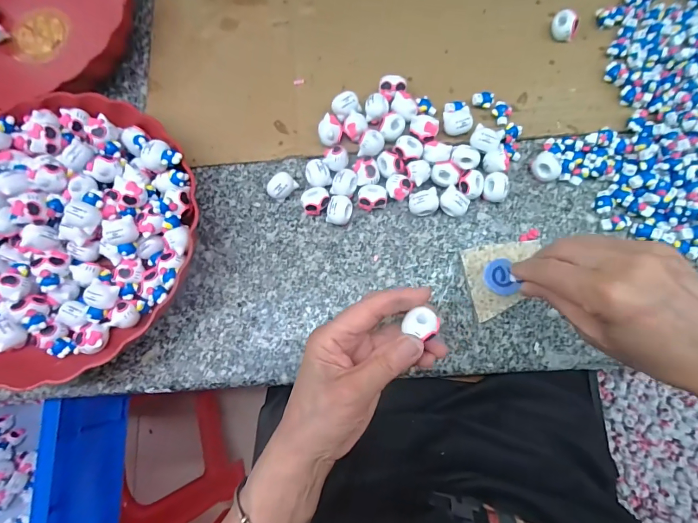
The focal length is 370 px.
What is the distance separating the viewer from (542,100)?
35.9cm

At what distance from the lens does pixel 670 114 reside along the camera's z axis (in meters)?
0.337

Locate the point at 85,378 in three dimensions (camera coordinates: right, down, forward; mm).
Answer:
(-227, 101, 321)

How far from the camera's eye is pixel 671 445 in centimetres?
87.2

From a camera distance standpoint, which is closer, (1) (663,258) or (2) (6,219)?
(1) (663,258)

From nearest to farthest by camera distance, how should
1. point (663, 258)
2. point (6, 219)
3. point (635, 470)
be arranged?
point (663, 258) < point (6, 219) < point (635, 470)

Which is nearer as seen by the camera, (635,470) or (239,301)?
(239,301)

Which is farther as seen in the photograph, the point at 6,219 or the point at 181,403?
the point at 181,403

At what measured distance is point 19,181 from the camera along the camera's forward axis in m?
0.302

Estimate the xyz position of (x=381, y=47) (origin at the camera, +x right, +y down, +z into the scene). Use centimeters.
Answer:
(3.3, -22.0, 38.1)

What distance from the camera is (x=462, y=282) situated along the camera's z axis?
326 mm

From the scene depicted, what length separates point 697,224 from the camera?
1.022 ft

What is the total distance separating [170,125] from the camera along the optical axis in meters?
0.365

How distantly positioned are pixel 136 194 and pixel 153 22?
0.743ft

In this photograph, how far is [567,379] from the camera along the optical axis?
0.827 m

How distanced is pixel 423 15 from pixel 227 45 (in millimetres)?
205

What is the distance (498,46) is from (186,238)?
1.148ft

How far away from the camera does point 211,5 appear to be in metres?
0.396

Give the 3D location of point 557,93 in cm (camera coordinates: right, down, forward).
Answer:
(20.2, -16.3, 36.0)

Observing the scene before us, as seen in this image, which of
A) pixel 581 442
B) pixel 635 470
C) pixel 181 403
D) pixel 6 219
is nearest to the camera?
pixel 6 219

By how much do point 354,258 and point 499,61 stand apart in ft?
0.808

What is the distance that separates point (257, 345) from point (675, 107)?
43.0 centimetres

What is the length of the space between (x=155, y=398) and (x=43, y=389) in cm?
79.4
